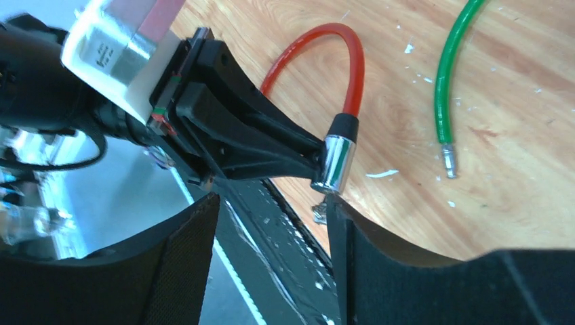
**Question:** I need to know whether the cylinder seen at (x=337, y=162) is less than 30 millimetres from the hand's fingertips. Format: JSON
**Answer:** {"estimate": false}

